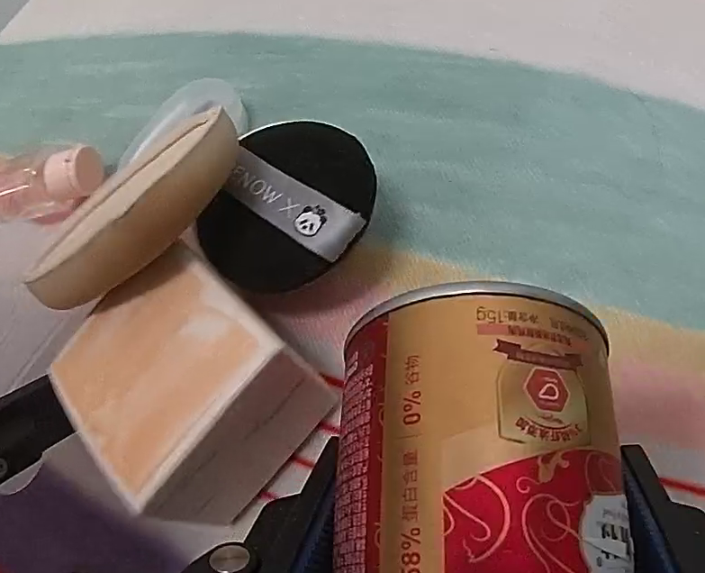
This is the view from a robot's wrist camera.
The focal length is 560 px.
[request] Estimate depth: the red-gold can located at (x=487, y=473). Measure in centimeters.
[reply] Close to 7.7 centimeters.
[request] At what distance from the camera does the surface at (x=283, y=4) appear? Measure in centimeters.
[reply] It's about 24.6 centimeters away.
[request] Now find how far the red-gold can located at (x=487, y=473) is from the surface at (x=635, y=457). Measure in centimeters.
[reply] Looks like 3.8 centimeters.
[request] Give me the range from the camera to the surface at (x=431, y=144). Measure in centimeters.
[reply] 18.8 centimeters, roughly.
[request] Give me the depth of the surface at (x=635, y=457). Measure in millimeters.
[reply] 94 millimeters from the camera.
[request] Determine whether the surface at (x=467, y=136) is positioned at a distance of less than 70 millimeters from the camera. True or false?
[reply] false
